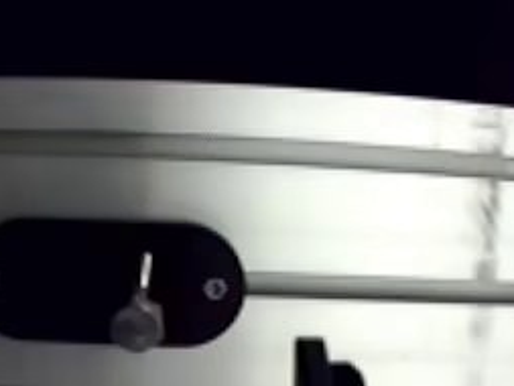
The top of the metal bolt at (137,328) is 5.3 centimeters above the tabletop.
